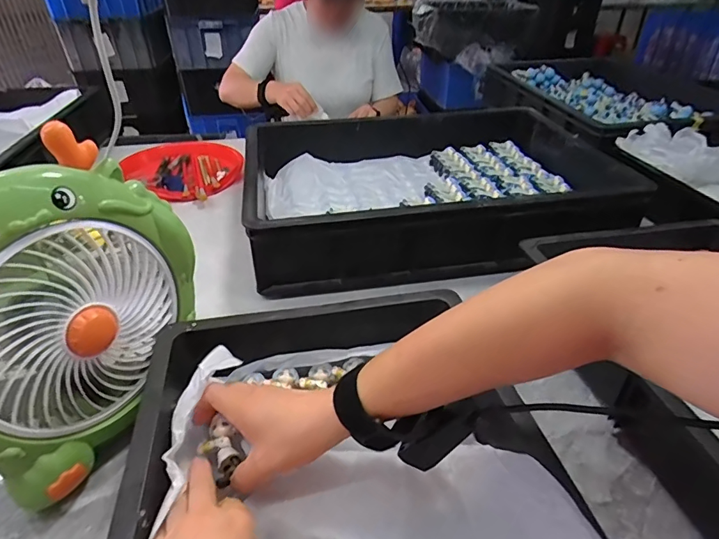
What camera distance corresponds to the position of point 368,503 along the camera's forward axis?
0.346 m

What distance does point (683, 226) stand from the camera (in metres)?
0.553

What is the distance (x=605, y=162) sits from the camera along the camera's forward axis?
646 millimetres

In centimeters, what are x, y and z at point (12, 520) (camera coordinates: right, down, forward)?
(-29.6, 21.4, 38.7)

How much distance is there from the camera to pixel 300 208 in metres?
0.787

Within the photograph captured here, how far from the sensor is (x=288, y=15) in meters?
1.158

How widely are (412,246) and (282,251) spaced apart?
0.181m

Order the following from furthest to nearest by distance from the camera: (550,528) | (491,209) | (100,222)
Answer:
1. (491,209)
2. (100,222)
3. (550,528)

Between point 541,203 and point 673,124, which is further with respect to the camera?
point 673,124

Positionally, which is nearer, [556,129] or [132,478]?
[132,478]

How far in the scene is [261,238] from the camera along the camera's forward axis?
587 mm

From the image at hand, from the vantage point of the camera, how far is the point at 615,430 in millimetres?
448

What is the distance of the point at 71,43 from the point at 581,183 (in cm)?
214.2

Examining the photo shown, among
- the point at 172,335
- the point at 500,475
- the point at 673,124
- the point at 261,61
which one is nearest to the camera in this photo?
the point at 500,475

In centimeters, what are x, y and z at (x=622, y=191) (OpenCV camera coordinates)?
(33.9, -10.1, 58.4)

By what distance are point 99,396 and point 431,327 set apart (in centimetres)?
31.6

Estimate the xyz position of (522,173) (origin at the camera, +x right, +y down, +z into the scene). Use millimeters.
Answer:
(286, -169, 797)

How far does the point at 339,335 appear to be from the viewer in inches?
21.00

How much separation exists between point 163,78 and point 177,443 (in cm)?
212.1

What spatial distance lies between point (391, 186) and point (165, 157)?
51.3 cm

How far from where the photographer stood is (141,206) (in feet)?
1.388

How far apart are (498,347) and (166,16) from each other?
87.71 inches

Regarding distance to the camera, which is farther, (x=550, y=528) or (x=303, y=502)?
(x=303, y=502)
